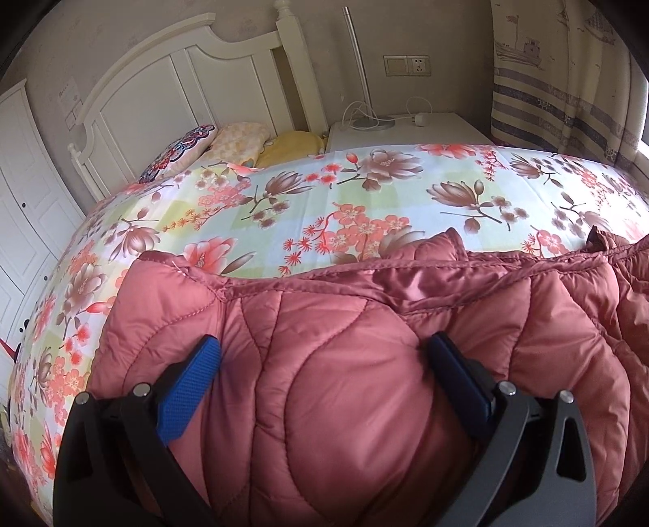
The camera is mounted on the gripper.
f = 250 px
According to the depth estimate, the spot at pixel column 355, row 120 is 80.4 cm from the camera.
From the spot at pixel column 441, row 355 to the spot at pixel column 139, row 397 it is 11.6 cm.
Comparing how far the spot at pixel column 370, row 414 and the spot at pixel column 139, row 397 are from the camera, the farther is the spot at pixel column 370, row 414.
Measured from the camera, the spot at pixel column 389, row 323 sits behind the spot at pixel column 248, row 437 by 3.3 cm.
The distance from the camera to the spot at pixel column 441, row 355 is 9.3 cm.
